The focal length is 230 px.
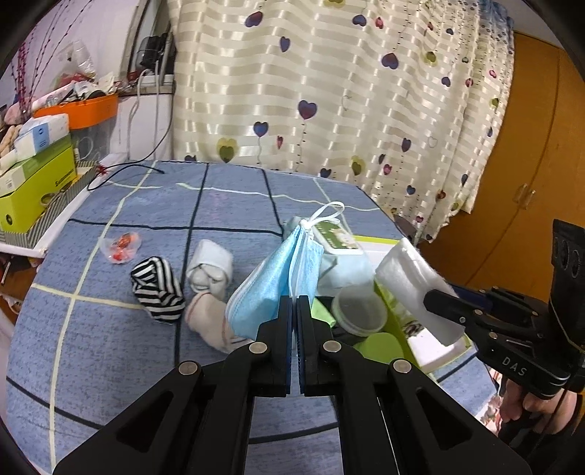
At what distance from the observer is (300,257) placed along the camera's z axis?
14.8 centimetres

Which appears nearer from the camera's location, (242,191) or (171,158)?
(242,191)

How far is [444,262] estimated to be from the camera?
3.288ft

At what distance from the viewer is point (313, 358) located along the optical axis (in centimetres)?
7.4

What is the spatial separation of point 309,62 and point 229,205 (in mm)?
510

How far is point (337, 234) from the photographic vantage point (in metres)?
0.34

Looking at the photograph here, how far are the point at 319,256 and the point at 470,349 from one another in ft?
1.30

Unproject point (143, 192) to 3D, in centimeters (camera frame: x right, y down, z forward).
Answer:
(-31.7, -11.5, 40.1)

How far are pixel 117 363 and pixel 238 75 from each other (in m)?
0.67

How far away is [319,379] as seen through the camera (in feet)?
0.22

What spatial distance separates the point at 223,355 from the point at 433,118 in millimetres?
1034

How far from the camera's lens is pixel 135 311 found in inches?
8.55

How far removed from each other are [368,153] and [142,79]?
0.83 m

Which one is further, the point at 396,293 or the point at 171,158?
the point at 171,158

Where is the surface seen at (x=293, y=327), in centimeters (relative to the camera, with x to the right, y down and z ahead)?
(0.1, 4.1, 10.7)

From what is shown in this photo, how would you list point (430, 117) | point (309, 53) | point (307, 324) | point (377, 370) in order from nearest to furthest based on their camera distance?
1. point (377, 370)
2. point (307, 324)
3. point (309, 53)
4. point (430, 117)

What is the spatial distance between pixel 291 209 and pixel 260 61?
0.42 meters

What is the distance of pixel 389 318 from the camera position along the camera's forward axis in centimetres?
29.4

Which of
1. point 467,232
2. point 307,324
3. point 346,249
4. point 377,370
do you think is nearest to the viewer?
point 377,370

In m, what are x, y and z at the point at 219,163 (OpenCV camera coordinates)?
(-0.203, -0.231, 0.585)

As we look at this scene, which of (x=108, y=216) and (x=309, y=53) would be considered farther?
(x=309, y=53)

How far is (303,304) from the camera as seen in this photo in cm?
11.1

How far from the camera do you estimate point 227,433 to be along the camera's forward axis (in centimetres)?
4.0
